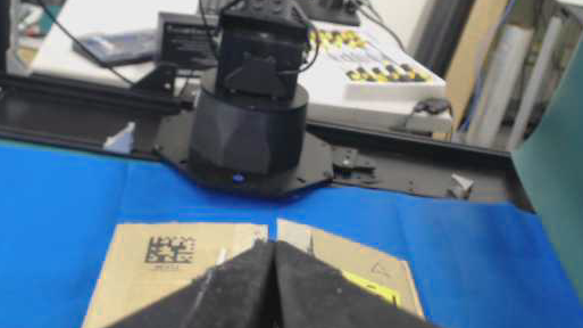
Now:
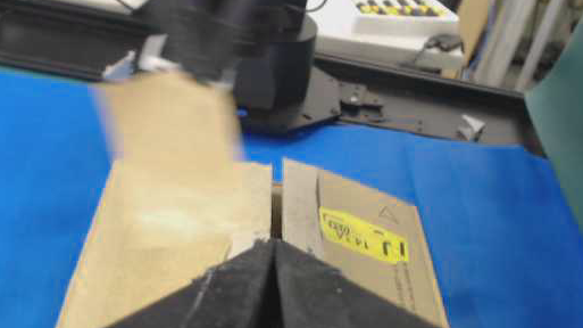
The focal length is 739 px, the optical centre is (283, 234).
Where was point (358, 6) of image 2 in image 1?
[348, 74]
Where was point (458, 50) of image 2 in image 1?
[446, 113]
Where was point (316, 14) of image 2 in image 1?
[307, 82]
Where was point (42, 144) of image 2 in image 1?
[46, 212]
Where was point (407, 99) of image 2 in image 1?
[398, 161]
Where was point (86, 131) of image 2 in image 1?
[88, 199]
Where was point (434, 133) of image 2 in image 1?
[425, 192]
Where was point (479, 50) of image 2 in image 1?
[468, 113]
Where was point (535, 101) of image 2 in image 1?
[523, 159]
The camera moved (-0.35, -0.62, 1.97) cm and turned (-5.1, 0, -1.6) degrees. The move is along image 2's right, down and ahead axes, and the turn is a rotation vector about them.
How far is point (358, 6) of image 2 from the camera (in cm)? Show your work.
In image 1: (348, 74)
Lens distortion: small
With the camera's turn undone = (348, 74) rotated by (5.1, 0, 1.6) degrees = (355, 6)
Parallax in x = 355 − 358 = -3 px, too small to triangulate
Estimated depth ≈ 120.3 cm
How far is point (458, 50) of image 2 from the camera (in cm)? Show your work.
In image 1: (446, 113)
Lens distortion: small
With the camera's turn undone = (446, 113) rotated by (5.1, 0, 1.6) degrees = (453, 49)
Parallax in x = 453 − 458 = -5 px, too small to triangulate
Estimated depth ≈ 117.5 cm
